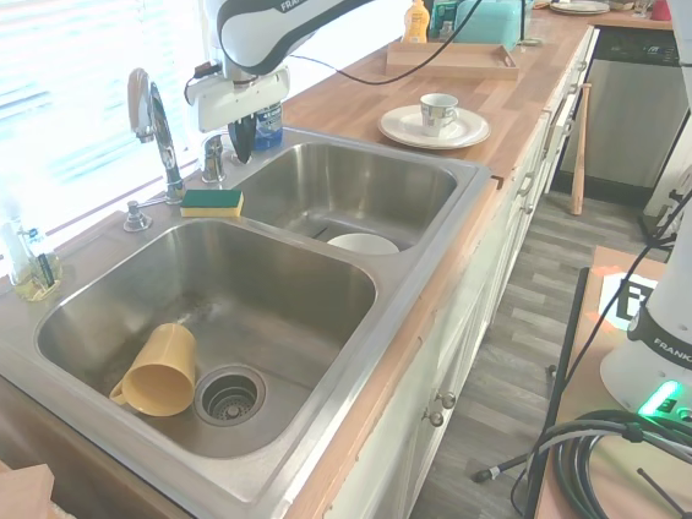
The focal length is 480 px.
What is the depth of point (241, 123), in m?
0.83
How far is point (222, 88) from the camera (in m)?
0.76
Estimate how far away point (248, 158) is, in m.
0.89
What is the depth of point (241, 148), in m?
0.86
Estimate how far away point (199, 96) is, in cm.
73.2
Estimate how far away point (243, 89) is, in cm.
79.0
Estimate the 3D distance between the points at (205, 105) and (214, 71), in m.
0.06
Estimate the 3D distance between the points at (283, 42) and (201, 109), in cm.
20.9
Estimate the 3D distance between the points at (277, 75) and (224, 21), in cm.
23.5
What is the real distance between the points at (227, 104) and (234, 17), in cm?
20.1
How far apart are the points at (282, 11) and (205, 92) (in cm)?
21.3
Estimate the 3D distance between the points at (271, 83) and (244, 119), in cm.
7.6
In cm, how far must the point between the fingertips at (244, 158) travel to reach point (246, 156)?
1.6
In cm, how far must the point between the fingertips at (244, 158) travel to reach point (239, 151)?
2.6
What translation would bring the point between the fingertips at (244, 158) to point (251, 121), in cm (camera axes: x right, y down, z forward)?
1.8, -5.8, -4.9
